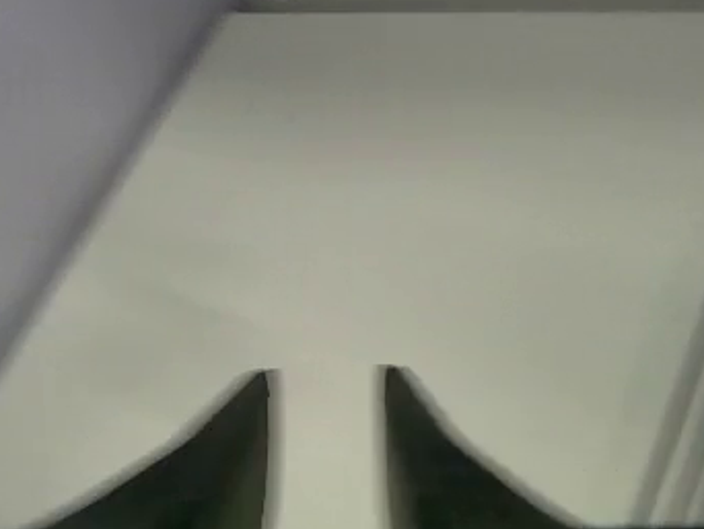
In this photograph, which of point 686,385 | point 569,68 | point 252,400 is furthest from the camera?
point 569,68

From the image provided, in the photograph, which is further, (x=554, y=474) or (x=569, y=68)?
(x=569, y=68)

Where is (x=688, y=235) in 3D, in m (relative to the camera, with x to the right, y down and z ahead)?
(0.223, -0.019, 0.537)

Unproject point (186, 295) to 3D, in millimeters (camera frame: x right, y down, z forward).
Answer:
(-149, 28, 737)

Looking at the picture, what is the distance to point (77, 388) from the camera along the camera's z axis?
0.742 m

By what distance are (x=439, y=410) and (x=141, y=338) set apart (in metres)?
0.310

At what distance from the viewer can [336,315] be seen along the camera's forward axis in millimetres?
642

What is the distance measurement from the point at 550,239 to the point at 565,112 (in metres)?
0.119

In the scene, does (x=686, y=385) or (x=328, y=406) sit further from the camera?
(x=328, y=406)

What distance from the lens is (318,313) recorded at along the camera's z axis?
65.1cm

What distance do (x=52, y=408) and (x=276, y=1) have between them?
1.651 ft

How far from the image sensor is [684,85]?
1.972ft

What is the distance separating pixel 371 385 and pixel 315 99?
1.061 feet

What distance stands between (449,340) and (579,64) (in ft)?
0.843

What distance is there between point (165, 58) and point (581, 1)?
488mm

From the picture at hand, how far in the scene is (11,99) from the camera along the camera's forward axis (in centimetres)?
82.2

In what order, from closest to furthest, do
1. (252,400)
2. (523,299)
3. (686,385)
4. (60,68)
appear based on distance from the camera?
1. (252,400)
2. (686,385)
3. (523,299)
4. (60,68)

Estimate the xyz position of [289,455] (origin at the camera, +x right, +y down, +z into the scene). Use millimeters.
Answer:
(-46, 140, 595)

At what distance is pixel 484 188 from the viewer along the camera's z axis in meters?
0.639

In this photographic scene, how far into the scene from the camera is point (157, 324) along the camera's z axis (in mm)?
735

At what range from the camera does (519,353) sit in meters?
0.551

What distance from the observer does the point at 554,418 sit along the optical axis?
1.689 ft

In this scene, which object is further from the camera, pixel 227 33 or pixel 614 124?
pixel 227 33
